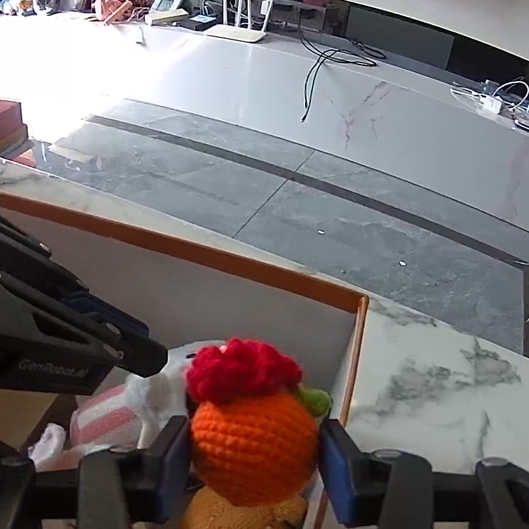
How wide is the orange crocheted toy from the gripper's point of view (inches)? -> 1.3 inches
